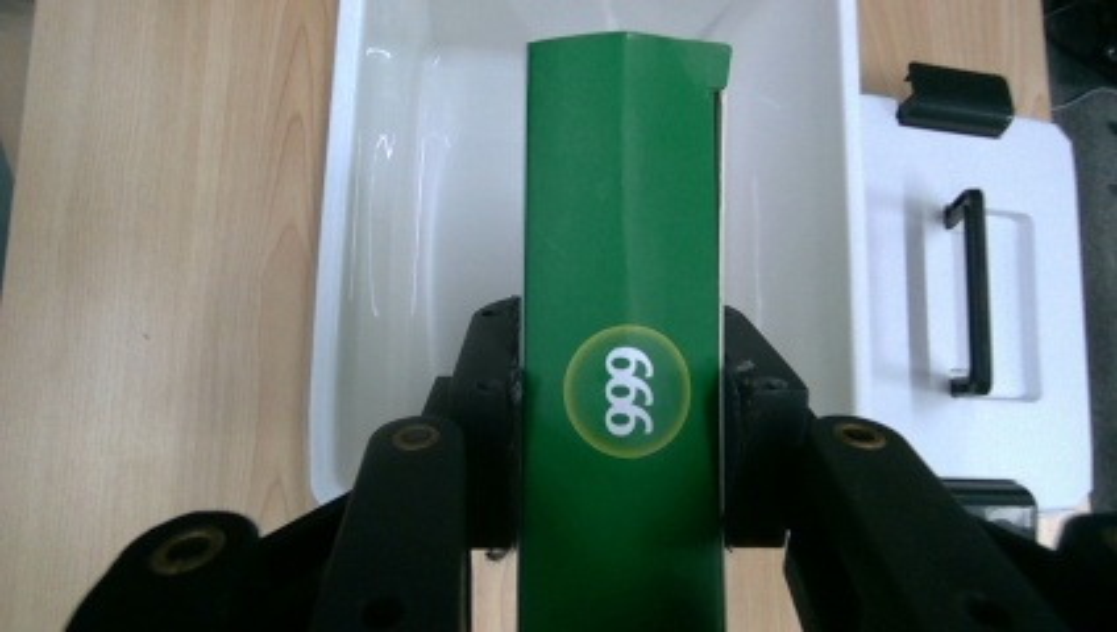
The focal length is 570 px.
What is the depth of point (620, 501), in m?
0.080
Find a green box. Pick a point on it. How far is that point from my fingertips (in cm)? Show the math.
Where the fingertips would meet: at (602, 349), depth ≈ 11.2 cm
Green box: at (623, 288), depth ≈ 8.2 cm
Ahead = object depth - fingertip depth = 8.2 - 11.2 = -3.0 cm
Right of the fingertips ≈ 0.1 cm
Down from the fingertips ≈ -1.0 cm
Total distance = sqrt(ahead^2 + right^2 + down^2) = sqrt((-3.0)^2 + 0.1^2 + (-1.0)^2) = 3.2 cm
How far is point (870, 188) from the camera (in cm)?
30.5
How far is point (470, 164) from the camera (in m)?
0.304
